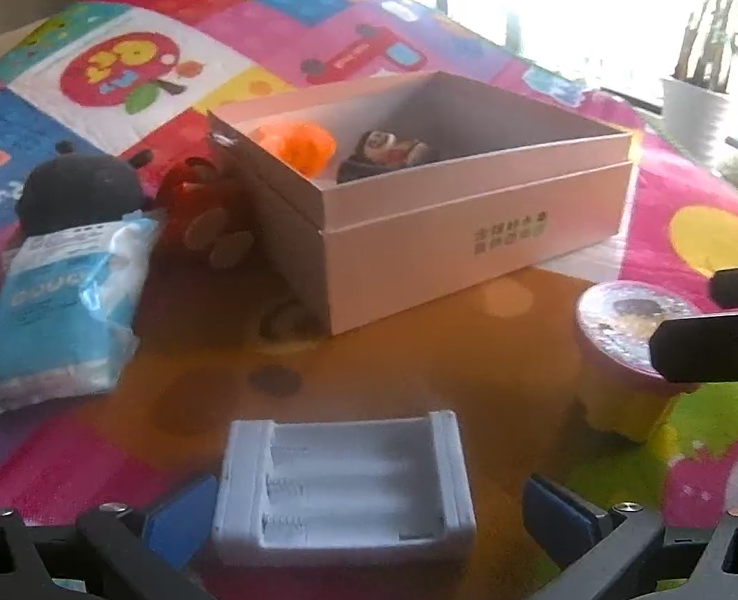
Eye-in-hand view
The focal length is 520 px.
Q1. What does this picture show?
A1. A gripper reaches toward a pale battery holder on a colorful patterned cloth, with an open pink box, a blue-and-white packet, a lidded tub and some toys around it.

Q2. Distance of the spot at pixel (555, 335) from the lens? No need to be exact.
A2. 23 centimeters

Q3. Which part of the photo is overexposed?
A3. The top right, where bright light comes in, is washed out.

